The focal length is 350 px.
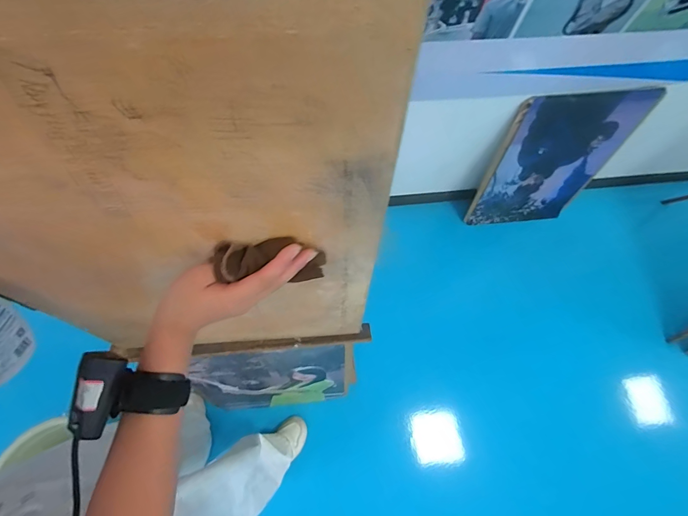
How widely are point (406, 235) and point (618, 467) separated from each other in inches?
54.22

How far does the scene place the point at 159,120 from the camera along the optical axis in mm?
218

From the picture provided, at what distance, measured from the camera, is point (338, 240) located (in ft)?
1.197

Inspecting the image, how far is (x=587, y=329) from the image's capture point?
5.660 ft

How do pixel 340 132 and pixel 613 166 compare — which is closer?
pixel 340 132

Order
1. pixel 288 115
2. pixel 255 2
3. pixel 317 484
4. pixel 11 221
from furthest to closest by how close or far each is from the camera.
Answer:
pixel 317 484 → pixel 11 221 → pixel 288 115 → pixel 255 2

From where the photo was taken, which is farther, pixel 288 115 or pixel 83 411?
pixel 83 411

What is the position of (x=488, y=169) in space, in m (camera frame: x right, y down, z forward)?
(0.498, -0.308, 1.219)

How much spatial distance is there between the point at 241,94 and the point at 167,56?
0.040 metres

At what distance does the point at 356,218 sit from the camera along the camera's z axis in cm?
33.2

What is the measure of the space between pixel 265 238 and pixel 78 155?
160 millimetres

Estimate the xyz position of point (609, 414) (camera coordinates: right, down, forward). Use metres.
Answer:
(1.200, 0.708, 1.592)

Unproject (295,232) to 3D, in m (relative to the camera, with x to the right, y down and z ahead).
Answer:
(-0.048, -0.025, 0.347)

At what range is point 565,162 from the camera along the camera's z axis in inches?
48.18

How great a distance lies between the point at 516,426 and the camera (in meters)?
1.653

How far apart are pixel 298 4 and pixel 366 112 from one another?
7.2 cm

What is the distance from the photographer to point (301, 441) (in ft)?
3.784

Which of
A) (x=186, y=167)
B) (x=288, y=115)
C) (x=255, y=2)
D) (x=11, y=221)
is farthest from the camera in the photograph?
(x=11, y=221)

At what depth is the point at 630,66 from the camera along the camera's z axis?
2.933ft

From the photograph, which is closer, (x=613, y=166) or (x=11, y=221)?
(x=11, y=221)

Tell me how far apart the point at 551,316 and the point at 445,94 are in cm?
143.5

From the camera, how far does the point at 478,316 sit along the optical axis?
1.958 metres

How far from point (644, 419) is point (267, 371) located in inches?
74.45
